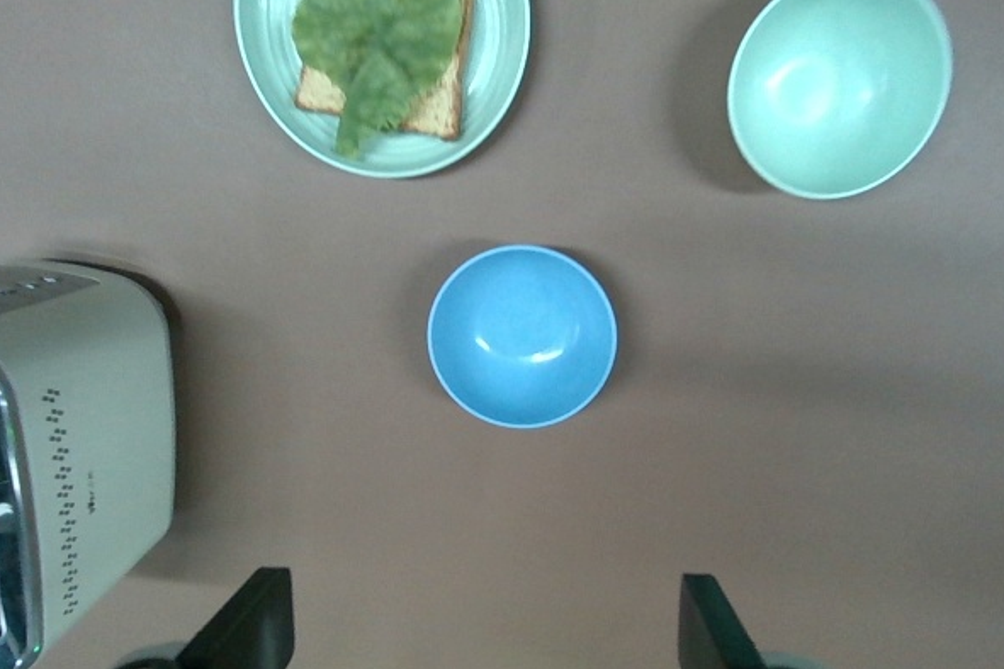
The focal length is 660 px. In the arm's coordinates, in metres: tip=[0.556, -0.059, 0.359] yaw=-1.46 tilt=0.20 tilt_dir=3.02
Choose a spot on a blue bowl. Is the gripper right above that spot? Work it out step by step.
Blue bowl: pixel (520, 320)
Spot straight below the gripper: (536, 312)
Error right in the image ≈ -0.013 m
Error up in the image ≈ -0.006 m
Image right, in the arm's axes = (cos(yaw), sin(yaw)) = (cos(-1.46), sin(-1.46)) = (0.111, -0.994)
Image up, in the arm's axes = (-sin(yaw), cos(yaw)) = (0.994, 0.111)
Move = error right × image right + error up × image up = -0.013 × (0.111, -0.994) + (-0.006) × (0.994, 0.111) = (-0.007, 0.012) m
New position = tip + move = (0.556, -0.059) + (-0.007, 0.012) = (0.549, -0.047) m
Distance to move = √((-0.007)² + 0.012²) = 0.014 m
Lined up (within 0.02 m)? 0.014 < 0.02, so yes
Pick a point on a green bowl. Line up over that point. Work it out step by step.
Green bowl: pixel (841, 72)
Spot straight below the gripper: (536, 312)
Error right in the image ≈ 0.210 m
Error up in the image ≈ 0.167 m
Image right, in the arm's axes = (cos(yaw), sin(yaw)) = (cos(-1.46), sin(-1.46)) = (0.111, -0.994)
Image up, in the arm's axes = (-sin(yaw), cos(yaw)) = (0.994, 0.111)
Move = error right × image right + error up × image up = 0.210 × (0.111, -0.994) + 0.167 × (0.994, 0.111) = (0.189, -0.190) m
New position = tip + move = (0.556, -0.059) + (0.189, -0.190) = (0.745, -0.249) m
Distance to move = √(0.189² + (-0.190)²) = 0.268 m
Already lined up (within 0.02 m)? 0.268 ≥ 0.02, so no
